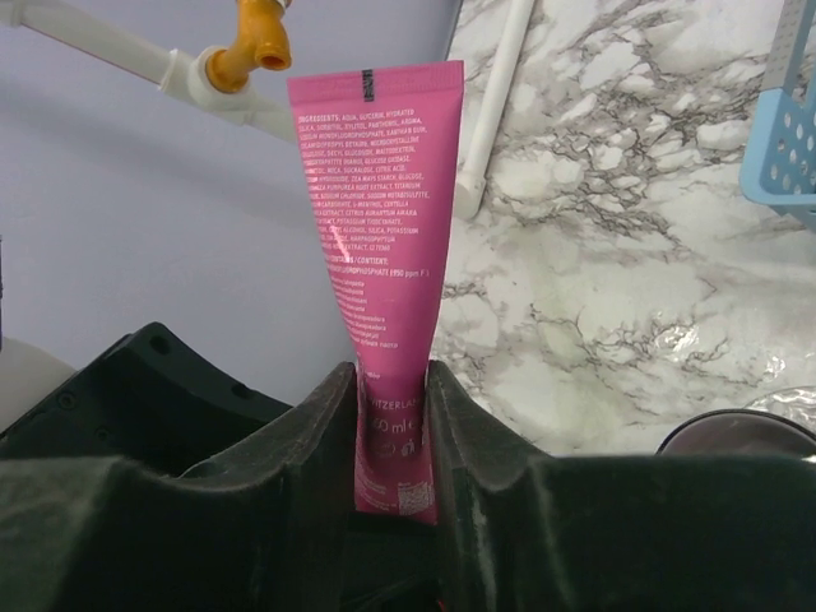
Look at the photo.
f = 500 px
Determine whether the gripper is lined up with the magenta toothpaste near (378, 130) to a tolerance of 0.03 meters. Yes or no? Answer: No.
Sideways distance, fingertips to the mauve cup near (721, 432) in metres? A rough figure will do. Answer: Taken left-right from the claw, the mauve cup near (721, 432) is located 0.17 meters to the right.
Estimate how much forward motion is left before the fingertips come level with the mauve cup near (721, 432). Measure in metres. A rough figure will do. Answer: The along-axis distance from the fingertips to the mauve cup near (721, 432) works out to 0.03 meters.
Could you estimate how far the magenta toothpaste near (378, 130) is from the camera in metres? A rough figure will do. Answer: The magenta toothpaste near (378, 130) is at a depth of 0.12 meters.
